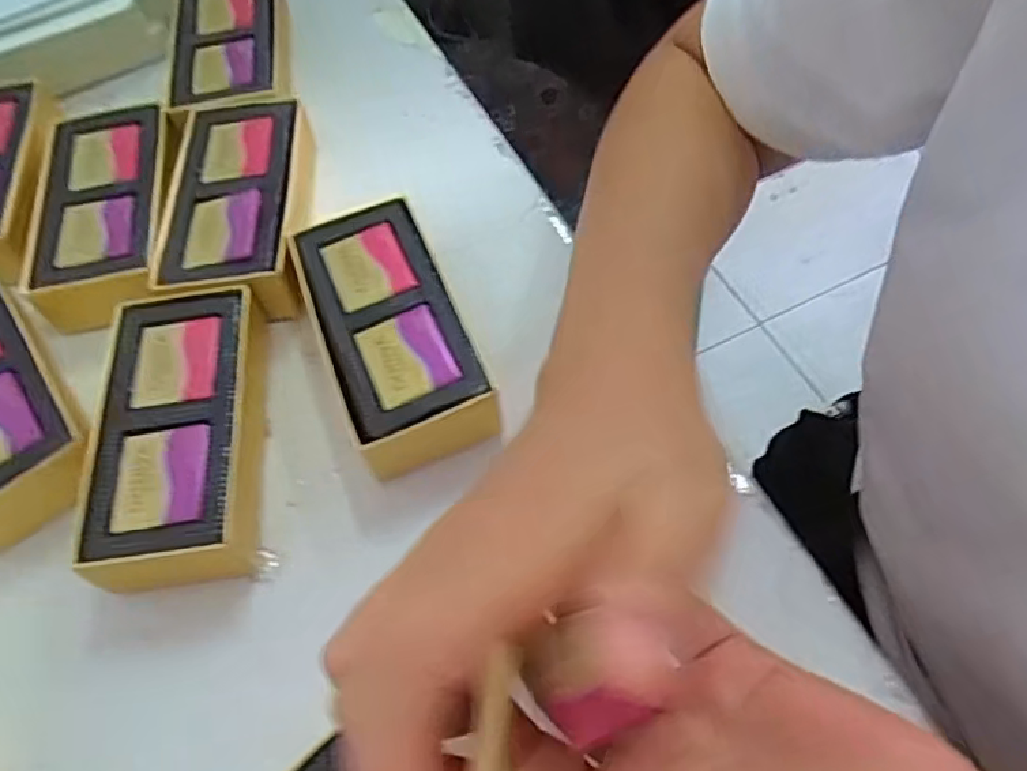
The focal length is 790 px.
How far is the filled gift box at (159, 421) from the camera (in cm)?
30.9
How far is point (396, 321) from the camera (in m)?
0.307
